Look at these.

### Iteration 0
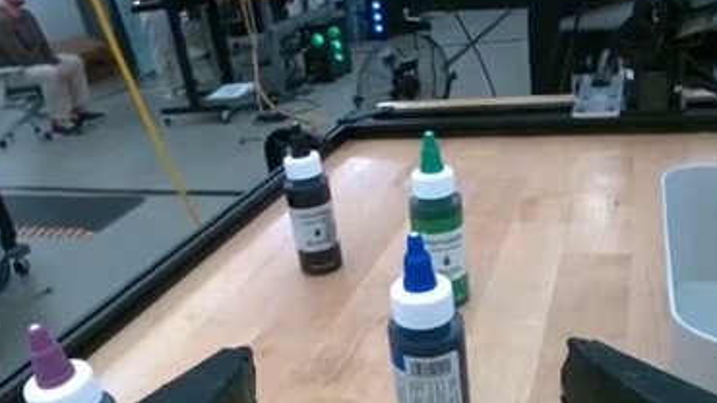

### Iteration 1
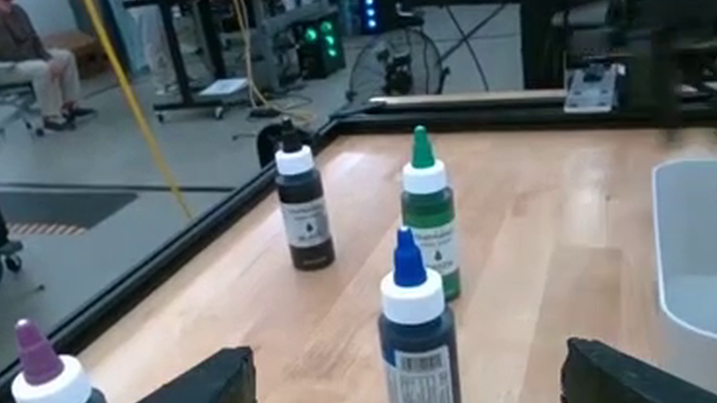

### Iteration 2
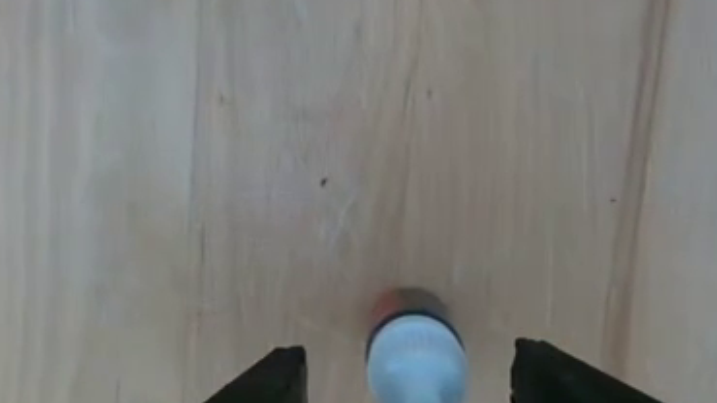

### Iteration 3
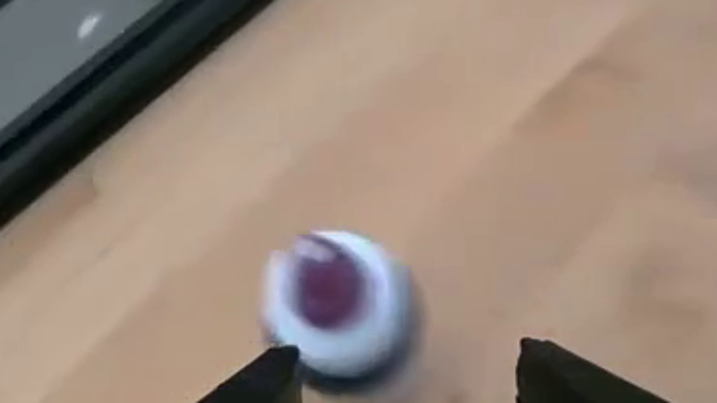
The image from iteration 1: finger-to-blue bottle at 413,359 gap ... 17.1 centimetres
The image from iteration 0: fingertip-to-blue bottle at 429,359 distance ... 17.1 centimetres
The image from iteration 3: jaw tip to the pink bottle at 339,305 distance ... 3.1 centimetres
